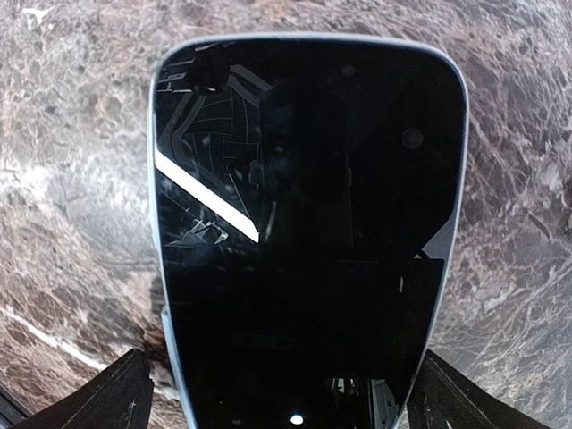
the camera and the surface at (131,159) more than 3cm apart? Answer yes or no. Answer: yes
the camera and the surface at (114,22) more than 3.3cm apart? Answer yes or no. Answer: yes
the camera and the surface at (244,398) more than 6cm apart? Answer yes or no. Answer: yes
the camera and the surface at (10,212) more than 4cm apart? Answer yes or no. Answer: yes
the camera and the surface at (397,232) more than 20cm apart? Answer yes or no. Answer: no
the camera and the surface at (106,151) more than 20cm apart? Answer yes or no. Answer: no
Quick one: depth of the surface at (388,370) in centimeters? Answer: 8.4
